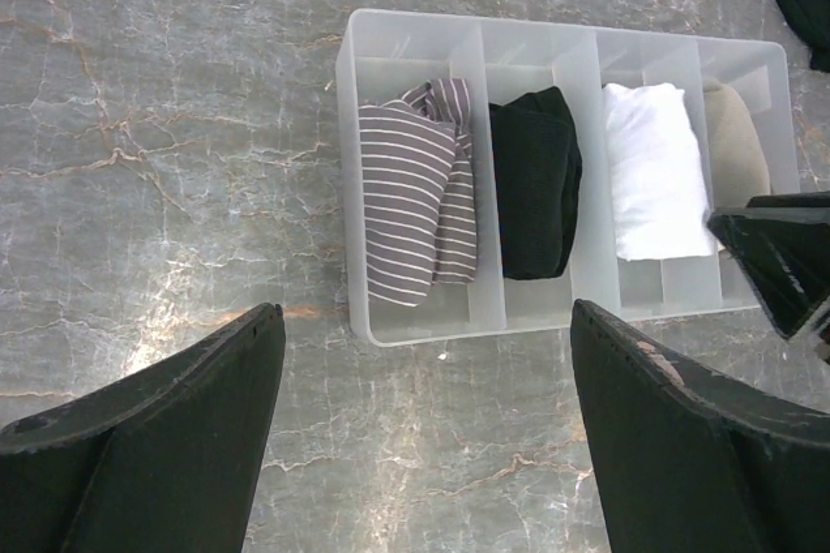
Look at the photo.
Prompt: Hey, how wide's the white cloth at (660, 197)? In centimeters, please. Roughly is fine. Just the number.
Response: 5

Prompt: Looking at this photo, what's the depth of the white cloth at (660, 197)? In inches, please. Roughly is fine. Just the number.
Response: 13

